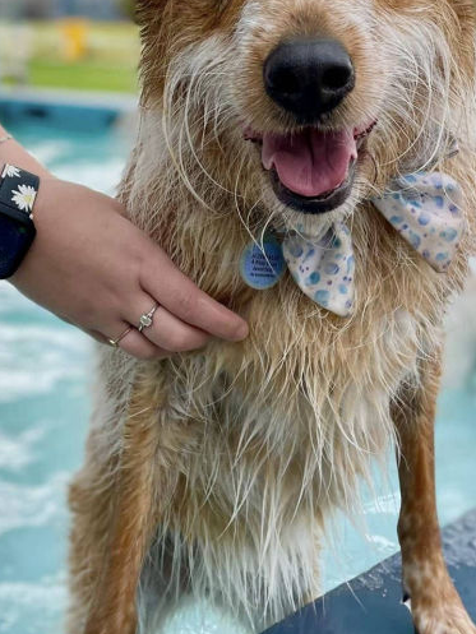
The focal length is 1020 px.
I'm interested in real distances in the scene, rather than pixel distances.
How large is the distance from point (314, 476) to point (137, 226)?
506 mm

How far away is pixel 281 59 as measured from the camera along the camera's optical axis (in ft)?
3.99

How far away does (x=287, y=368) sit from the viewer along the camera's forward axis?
1472 mm

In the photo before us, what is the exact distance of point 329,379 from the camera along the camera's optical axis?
4.88ft

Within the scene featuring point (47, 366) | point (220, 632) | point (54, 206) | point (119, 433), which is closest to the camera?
point (54, 206)

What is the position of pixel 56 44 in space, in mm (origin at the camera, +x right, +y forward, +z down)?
(-5664, 31429, -8537)

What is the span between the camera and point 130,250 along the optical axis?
1.39 meters

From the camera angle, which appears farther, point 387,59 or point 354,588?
point 354,588

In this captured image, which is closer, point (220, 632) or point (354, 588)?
point (354, 588)

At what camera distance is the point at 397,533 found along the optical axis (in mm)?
1721

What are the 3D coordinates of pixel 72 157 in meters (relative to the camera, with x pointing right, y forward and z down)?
(-1.70, 10.41, -1.64)

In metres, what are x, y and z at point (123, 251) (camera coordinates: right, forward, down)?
(-0.16, 1.38, -0.09)

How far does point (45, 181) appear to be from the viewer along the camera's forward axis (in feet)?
4.52

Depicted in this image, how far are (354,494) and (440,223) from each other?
1.69 ft

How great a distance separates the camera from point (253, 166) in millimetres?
1395

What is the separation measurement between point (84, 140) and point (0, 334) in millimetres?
6769

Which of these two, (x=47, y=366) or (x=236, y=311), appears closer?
(x=236, y=311)

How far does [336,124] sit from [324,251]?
199 millimetres

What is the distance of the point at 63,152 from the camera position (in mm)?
10698

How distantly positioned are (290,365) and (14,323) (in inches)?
169

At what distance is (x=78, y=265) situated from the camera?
1.37 m

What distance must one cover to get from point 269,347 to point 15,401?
3.22 meters

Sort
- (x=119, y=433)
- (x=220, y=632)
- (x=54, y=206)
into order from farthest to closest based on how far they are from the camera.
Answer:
(x=220, y=632) → (x=119, y=433) → (x=54, y=206)
